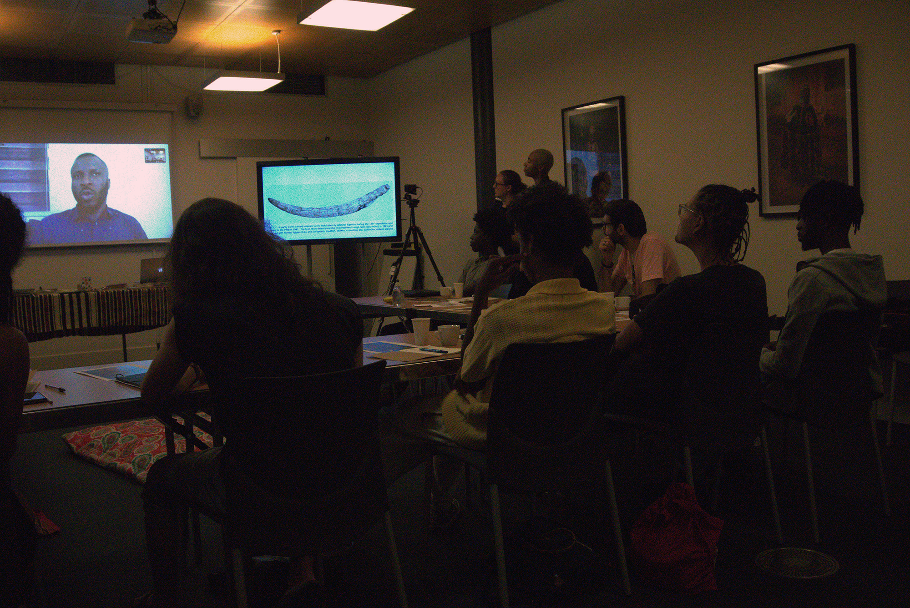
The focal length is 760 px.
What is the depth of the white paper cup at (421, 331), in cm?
263.3
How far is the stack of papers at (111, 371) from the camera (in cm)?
231.4
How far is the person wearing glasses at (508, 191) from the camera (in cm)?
537.9
